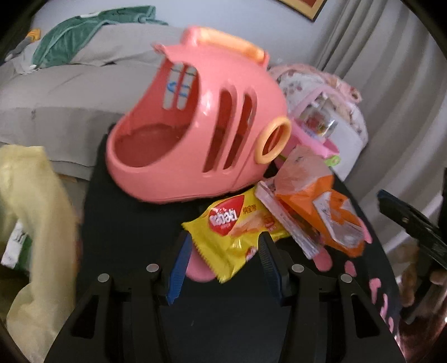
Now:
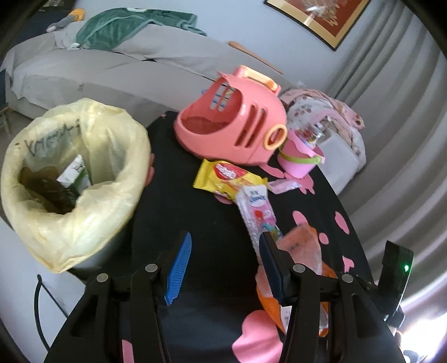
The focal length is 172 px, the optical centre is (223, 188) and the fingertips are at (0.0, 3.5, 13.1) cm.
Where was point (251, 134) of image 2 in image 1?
[231, 144]
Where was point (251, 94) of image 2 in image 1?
[220, 71]
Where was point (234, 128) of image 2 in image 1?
[196, 141]
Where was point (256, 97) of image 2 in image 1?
[229, 74]
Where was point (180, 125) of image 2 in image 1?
[112, 157]
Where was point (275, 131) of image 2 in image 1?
[274, 131]
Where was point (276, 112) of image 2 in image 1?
[271, 97]
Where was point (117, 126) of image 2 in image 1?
[28, 186]
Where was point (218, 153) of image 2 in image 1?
[180, 191]
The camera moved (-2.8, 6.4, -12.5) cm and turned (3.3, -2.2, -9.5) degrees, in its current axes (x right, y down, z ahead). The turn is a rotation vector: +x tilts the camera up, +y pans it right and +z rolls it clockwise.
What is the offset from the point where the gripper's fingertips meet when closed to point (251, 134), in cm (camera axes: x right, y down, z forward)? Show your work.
Same point in image 1: (231, 144)
Lens distortion: too large to triangulate
Depth by eye ≈ 27.0 cm
Right of the camera ≈ 4.5 cm
Down from the camera ≈ -9.0 cm
From the fingertips = (right, down, depth) - fingertips = (4.5, -9.0, 27.0) - (0.0, 3.5, 13.1) = (4.5, -12.5, 13.9) cm
Between the fingers? no
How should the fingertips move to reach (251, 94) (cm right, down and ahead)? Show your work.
Same point in image 1: (220, 71)
Lens distortion: too large to triangulate
Depth by eye ≈ 23.7 cm
Right of the camera ≈ 4.4 cm
Down from the camera ≈ -14.7 cm
From the fingertips = (right, down, depth) - fingertips = (4.4, -14.7, 23.7) - (0.0, 3.5, 13.1) = (4.4, -18.2, 10.6) cm
Between the fingers? no
